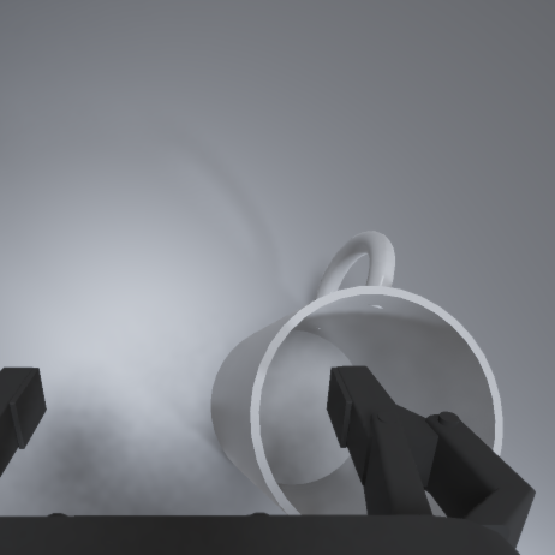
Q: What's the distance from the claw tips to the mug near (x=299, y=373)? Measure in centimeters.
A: 13.3 cm
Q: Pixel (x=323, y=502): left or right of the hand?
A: right
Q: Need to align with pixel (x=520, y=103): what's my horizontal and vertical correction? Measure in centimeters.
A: right 21.5 cm / up 8.3 cm
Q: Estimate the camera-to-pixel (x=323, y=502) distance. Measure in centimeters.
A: 21.8 cm
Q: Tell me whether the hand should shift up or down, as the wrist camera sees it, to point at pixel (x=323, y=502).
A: down
